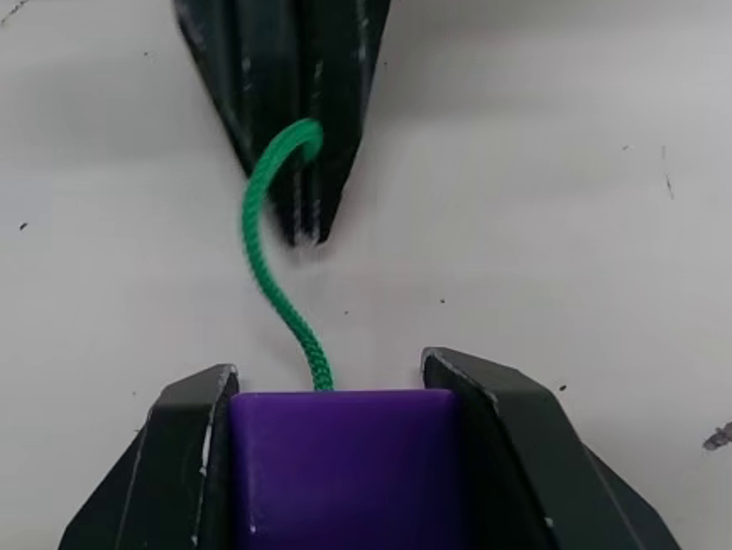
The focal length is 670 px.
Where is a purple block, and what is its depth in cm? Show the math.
Position in the image: (349, 530)
Edge pixels: (236, 520), (461, 515)
Span in pixels = √((461 - 236)² + (520 - 515)²) = 225 px
Physical span ≈ 2.6 cm
Depth = focal length × physical span / span in pixels = 670 × 2.6 / 225 = 7.7 cm
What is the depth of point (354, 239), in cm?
11.0
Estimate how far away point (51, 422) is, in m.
0.104
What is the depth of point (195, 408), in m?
0.078
